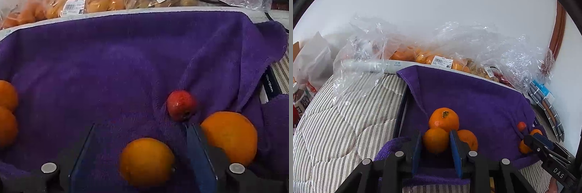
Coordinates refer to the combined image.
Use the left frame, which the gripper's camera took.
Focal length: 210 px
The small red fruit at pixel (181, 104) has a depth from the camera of 6 inches.
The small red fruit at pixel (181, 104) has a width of 1 inch.
